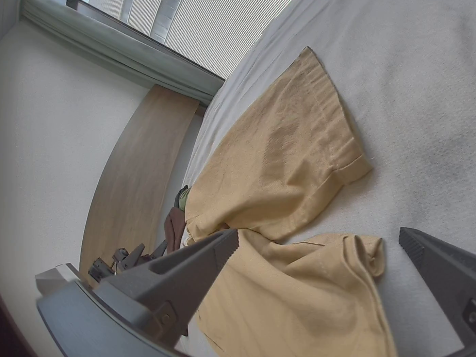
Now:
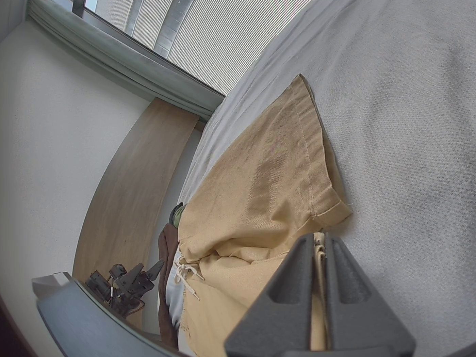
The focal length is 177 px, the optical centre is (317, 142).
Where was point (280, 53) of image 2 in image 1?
[282, 32]
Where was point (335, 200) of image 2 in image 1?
[358, 153]
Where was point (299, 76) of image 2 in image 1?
[307, 48]
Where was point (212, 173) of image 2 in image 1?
[219, 149]
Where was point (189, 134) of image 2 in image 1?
[189, 119]
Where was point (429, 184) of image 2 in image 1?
[451, 131]
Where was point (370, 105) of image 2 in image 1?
[384, 67]
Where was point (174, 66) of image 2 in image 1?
[172, 52]
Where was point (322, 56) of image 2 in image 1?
[329, 29]
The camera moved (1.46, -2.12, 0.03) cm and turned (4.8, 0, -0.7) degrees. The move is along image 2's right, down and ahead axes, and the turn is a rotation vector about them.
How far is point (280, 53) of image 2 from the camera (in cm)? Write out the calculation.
Match in image 1: (282, 32)
Lens distortion: too large to triangulate
Depth ≈ 52.0 cm
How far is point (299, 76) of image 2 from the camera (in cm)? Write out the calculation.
Match in image 1: (307, 48)
Lens distortion: too large to triangulate
Depth ≈ 26.3 cm
